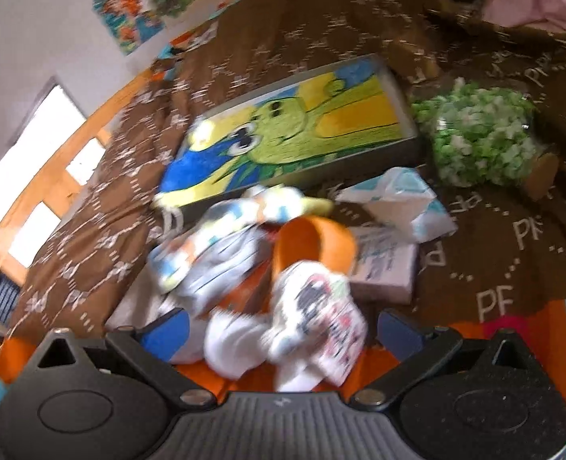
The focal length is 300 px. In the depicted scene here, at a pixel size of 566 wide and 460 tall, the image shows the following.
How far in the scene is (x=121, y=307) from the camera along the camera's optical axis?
0.30 m

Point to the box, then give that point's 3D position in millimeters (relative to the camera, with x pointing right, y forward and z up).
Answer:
[292,129], at (15, 440, 154)

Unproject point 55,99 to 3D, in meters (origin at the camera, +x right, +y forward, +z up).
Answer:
(-1.339, 1.237, 0.778)

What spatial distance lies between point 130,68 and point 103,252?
1.17 metres

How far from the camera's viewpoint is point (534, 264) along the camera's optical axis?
16.3 cm

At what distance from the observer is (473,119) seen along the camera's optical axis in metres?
0.22

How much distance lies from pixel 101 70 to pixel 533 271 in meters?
1.67

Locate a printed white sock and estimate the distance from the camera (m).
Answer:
[320, 321], 0.176 m

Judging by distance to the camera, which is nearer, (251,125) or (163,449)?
(163,449)

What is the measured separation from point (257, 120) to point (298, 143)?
131 mm

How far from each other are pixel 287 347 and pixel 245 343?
2.9cm

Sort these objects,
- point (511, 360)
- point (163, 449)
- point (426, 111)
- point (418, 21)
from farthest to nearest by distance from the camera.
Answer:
point (418, 21) → point (426, 111) → point (511, 360) → point (163, 449)

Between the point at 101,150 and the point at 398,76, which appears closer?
the point at 398,76

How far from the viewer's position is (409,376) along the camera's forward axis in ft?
0.20

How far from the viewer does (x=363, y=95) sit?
16.32 inches

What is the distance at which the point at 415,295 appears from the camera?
0.21 m

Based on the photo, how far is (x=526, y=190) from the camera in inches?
7.44

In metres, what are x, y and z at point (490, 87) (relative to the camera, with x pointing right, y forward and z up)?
(0.213, 0.225, 0.149)

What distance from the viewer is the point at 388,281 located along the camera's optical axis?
0.687 ft
